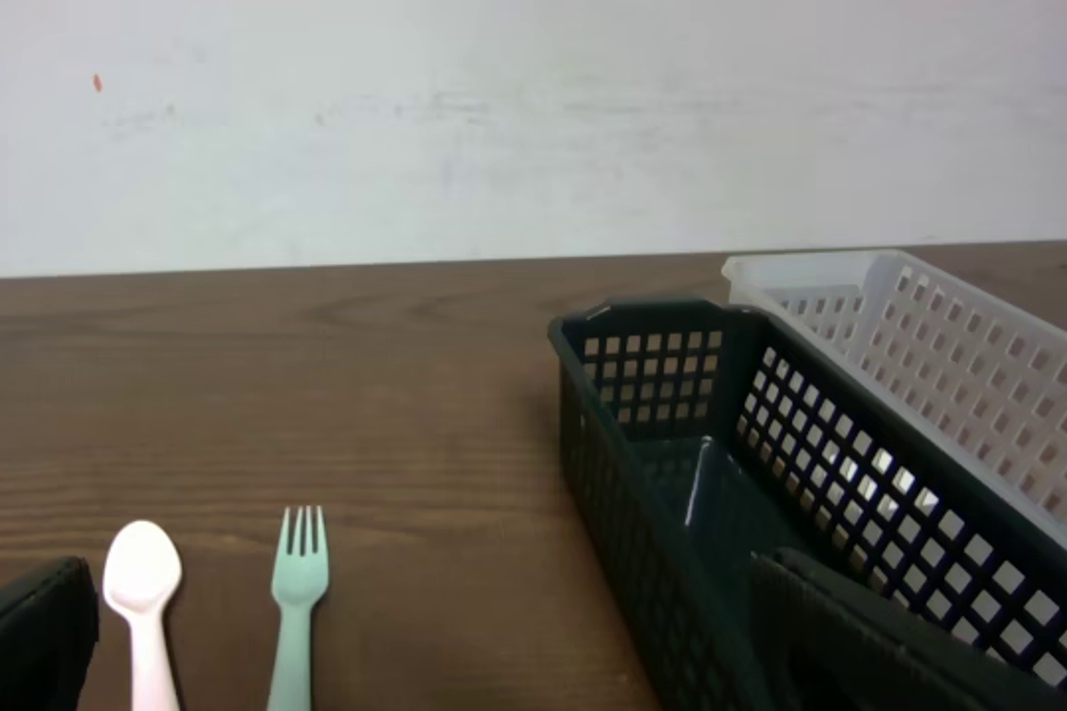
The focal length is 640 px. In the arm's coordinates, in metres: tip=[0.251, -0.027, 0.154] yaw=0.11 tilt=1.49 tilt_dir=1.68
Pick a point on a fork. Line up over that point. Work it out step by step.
Fork: at (299, 585)
Spot straight below the gripper: below the picture
Gap right in the picture ≈ -0.062 m
Gap up in the picture ≈ 0.132 m
Picture right, in the arm's axes = (cos(yaw), sin(yaw)) = (cos(0.11), sin(0.11)) = (0.994, 0.110)
Picture up, in the arm's axes = (-sin(yaw), cos(yaw)) = (-0.110, 0.994)
Move = gap right * picture right + gap up * picture up = -0.062 * (0.994, 0.110) + 0.132 * (-0.110, 0.994) = (-0.076, 0.124) m
New position = tip + move = (0.251, -0.027) + (-0.076, 0.124) = (0.175, 0.097) m
Length of the move = sqrt((-0.076)^2 + 0.124^2) = 0.145 m
Lined up before the move (within 0.02 m)? 0.145 >= 0.02, so no
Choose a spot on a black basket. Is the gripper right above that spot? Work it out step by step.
Black basket: at (738, 455)
Spot straight below the gripper: below the picture
Gap right in the picture ≈ 0.172 m
Gap up in the picture ≈ 0.221 m
Picture right, in the arm's axes = (cos(yaw), sin(yaw)) = (cos(0.11), sin(0.11)) = (0.994, 0.110)
Picture up, in the arm's axes = (-sin(yaw), cos(yaw)) = (-0.110, 0.994)
Move = gap right * picture right + gap up * picture up = 0.172 * (0.994, 0.110) + 0.221 * (-0.110, 0.994) = (0.147, 0.239) m
New position = tip + move = (0.251, -0.027) + (0.147, 0.239) = (0.398, 0.212) m
Length of the move = sqrt(0.147^2 + 0.239^2) = 0.281 m
Lined up (within 0.02 m)? 0.281 >= 0.02, so no
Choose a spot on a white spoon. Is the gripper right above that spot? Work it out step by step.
White spoon: at (145, 565)
Spot straight below the gripper: below the picture
Gap right in the picture ≈ -0.136 m
Gap up in the picture ≈ 0.142 m
Picture right, in the arm's axes = (cos(yaw), sin(yaw)) = (cos(0.11), sin(0.11)) = (0.994, 0.110)
Picture up, in the arm's axes = (-sin(yaw), cos(yaw)) = (-0.110, 0.994)
Move = gap right * picture right + gap up * picture up = -0.136 * (0.994, 0.110) + 0.142 * (-0.110, 0.994) = (-0.151, 0.126) m
New position = tip + move = (0.251, -0.027) + (-0.151, 0.126) = (0.100, 0.099) m
Length of the move = sqrt((-0.151)^2 + 0.126^2) = 0.197 m
Lined up (within 0.02 m)? 0.197 >= 0.02, so no
